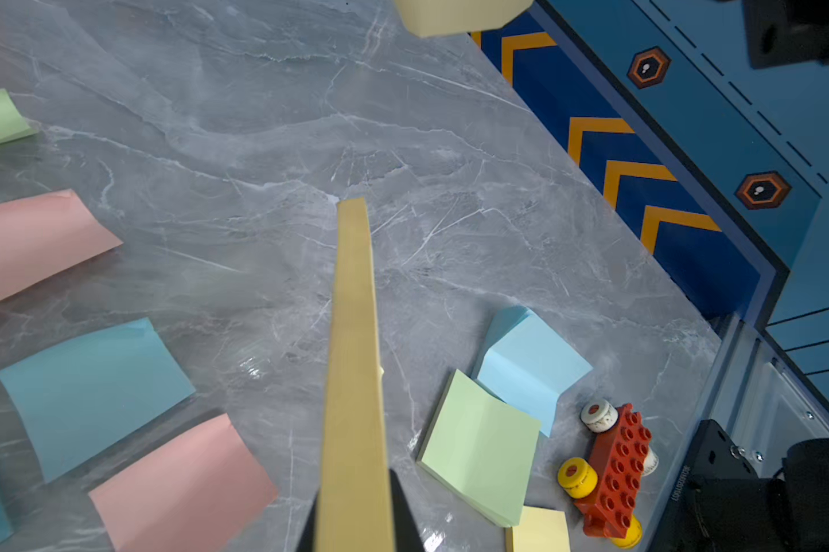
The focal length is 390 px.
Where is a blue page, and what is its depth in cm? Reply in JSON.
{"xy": [103, 382], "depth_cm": 22.2}
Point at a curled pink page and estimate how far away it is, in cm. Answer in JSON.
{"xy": [8, 245], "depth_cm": 23.5}
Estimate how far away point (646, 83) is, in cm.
51.5
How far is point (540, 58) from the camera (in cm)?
60.0
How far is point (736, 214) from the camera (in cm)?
49.8
